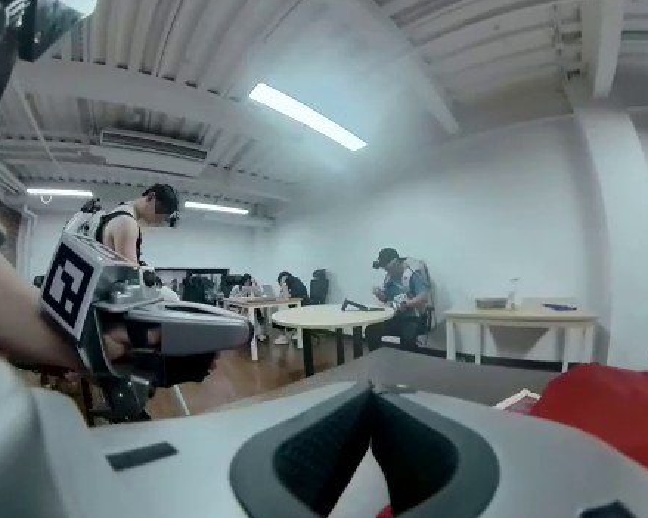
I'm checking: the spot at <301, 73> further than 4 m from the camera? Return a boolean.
false

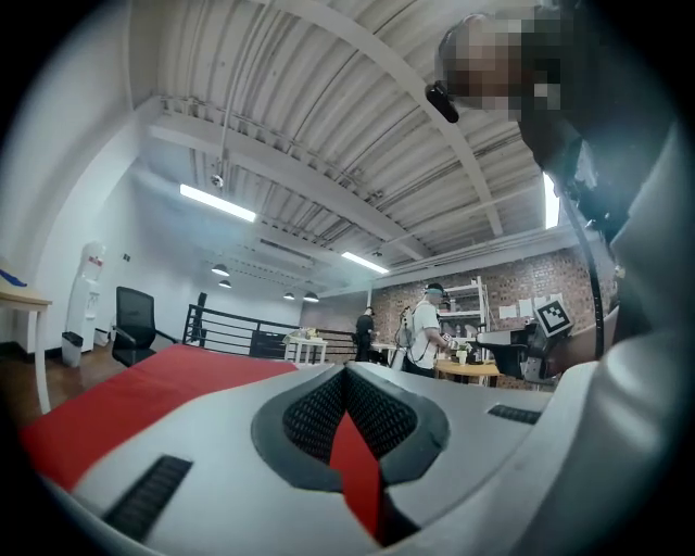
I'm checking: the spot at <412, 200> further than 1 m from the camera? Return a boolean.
true

